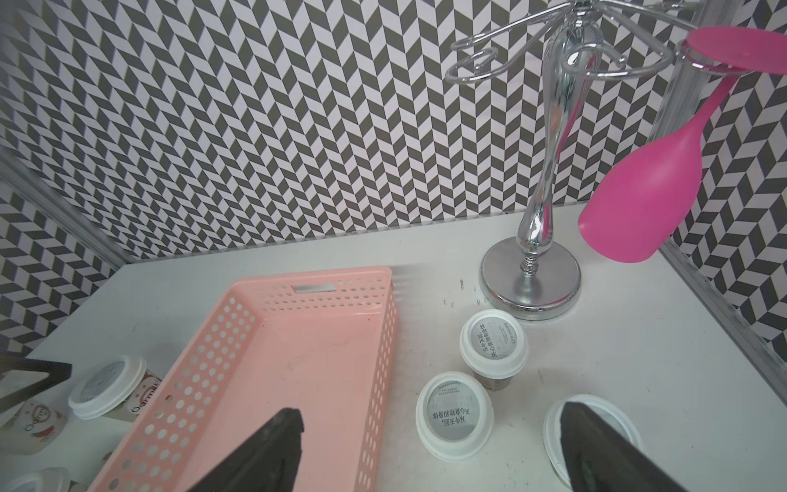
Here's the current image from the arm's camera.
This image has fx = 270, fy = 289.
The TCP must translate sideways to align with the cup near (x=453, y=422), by 1.4 inches right.
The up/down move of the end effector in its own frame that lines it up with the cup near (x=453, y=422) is 6.1 inches down.
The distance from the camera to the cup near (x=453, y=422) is 10.1 inches.
